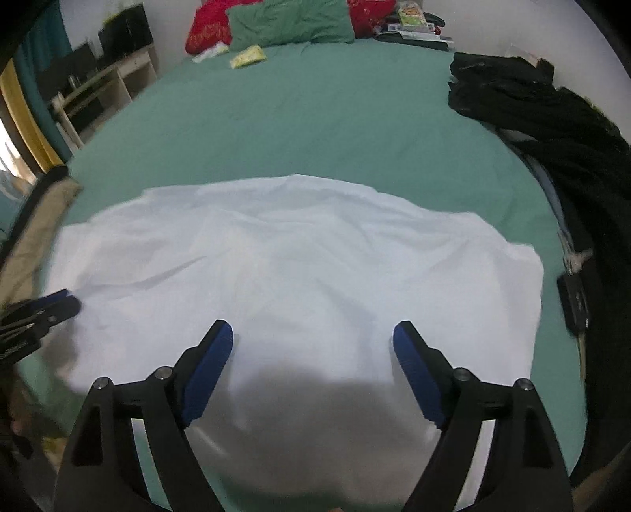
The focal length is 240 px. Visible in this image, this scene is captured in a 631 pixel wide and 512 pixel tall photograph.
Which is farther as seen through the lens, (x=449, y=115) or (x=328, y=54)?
(x=328, y=54)

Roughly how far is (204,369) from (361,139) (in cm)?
28.3

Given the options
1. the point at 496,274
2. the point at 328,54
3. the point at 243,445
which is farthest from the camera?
the point at 328,54

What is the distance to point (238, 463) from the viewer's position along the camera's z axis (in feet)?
0.326

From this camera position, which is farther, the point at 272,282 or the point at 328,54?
the point at 328,54

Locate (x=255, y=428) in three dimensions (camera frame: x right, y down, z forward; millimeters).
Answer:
(-33, 94, 111)

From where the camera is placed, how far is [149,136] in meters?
0.361

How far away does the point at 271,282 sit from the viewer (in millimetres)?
166

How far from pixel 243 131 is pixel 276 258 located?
233mm

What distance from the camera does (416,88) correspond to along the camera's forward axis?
35.5cm

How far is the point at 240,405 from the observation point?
118mm

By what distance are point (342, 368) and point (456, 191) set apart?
204 millimetres

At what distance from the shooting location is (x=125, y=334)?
0.497 feet

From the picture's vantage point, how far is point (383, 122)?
0.284 metres

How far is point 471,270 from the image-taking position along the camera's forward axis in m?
0.159

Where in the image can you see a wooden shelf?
[101,89]

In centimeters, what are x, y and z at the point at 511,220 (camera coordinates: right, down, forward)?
(20.5, -4.3, 18.8)

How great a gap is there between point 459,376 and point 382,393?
2.47 inches
